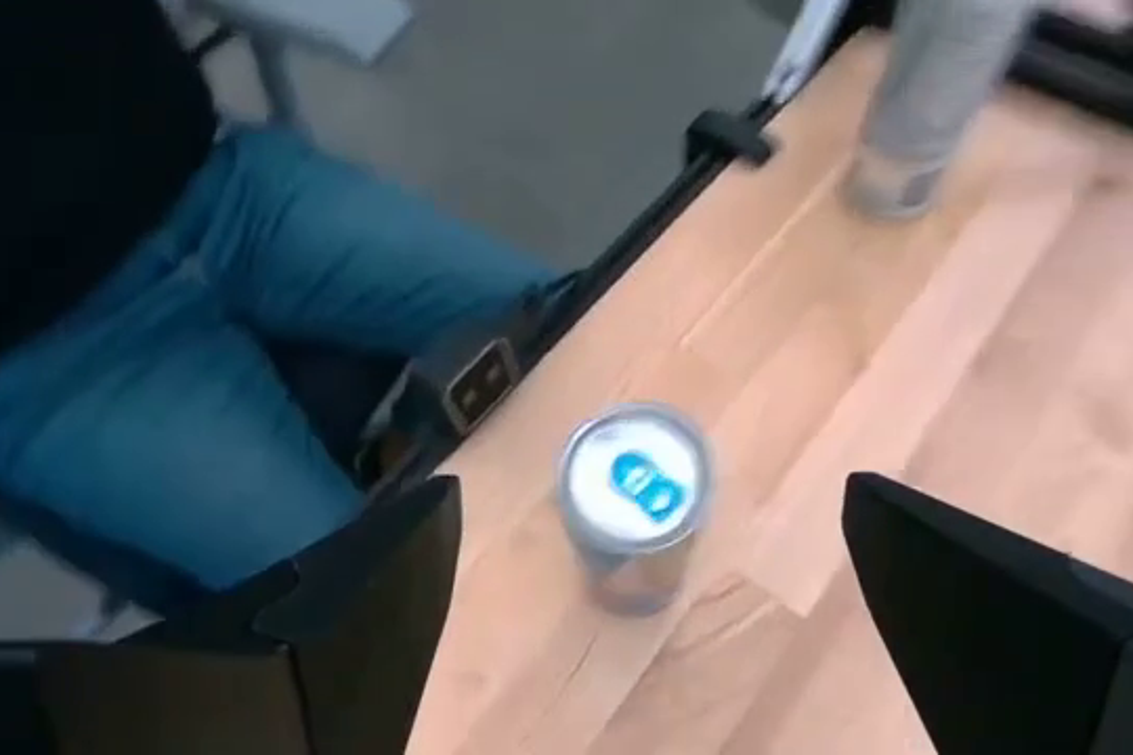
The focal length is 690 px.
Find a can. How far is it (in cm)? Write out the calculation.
Pixel: (636, 470)
Edges: (561, 508), (708, 508)
Size in the image = 708 − 561 = 147 px
Physical size ≈ 4.7 cm
Distance = focal length × physical size / size in the image = 690 × 4.7 / 147 = 22.1 cm
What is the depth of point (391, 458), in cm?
40.9
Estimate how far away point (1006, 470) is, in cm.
35.4
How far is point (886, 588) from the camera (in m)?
0.095
